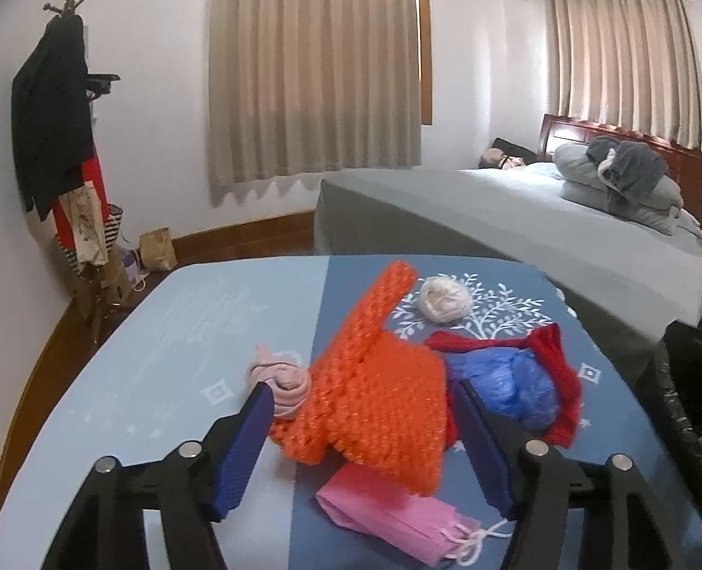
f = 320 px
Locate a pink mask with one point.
394,519

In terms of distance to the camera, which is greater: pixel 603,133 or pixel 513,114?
pixel 513,114

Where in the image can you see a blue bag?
508,384

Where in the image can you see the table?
198,343

